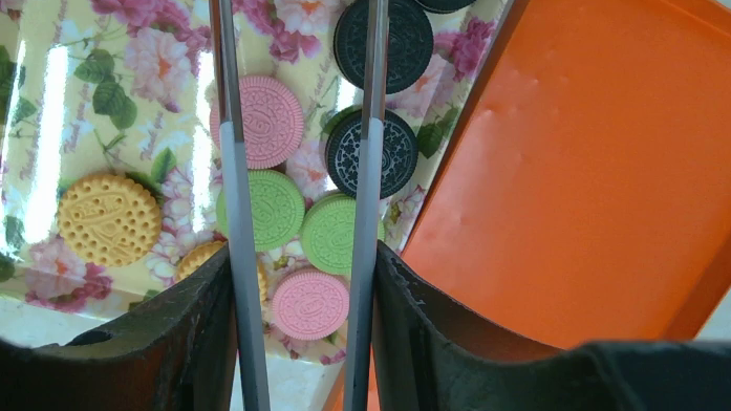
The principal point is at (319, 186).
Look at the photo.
1. With axes x right, y down, z forward, give the vector in centimetres that goes from the camera to the orange cookie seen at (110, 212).
(-10.0, 1.2, 21.7)
